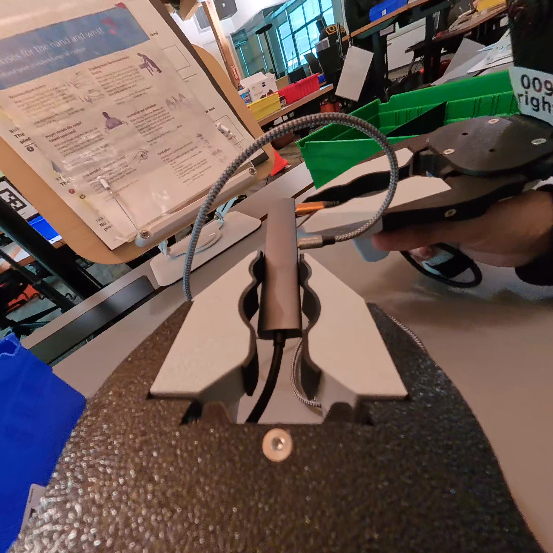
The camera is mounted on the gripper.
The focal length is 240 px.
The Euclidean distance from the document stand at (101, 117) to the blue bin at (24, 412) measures 35.1 cm.
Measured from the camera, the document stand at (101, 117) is 33.0 cm away.
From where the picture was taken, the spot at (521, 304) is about 18.7 cm away.
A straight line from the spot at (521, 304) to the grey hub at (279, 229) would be 20.0 cm long.
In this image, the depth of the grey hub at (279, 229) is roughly 16.2 cm.
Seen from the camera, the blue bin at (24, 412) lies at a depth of 19.4 cm.
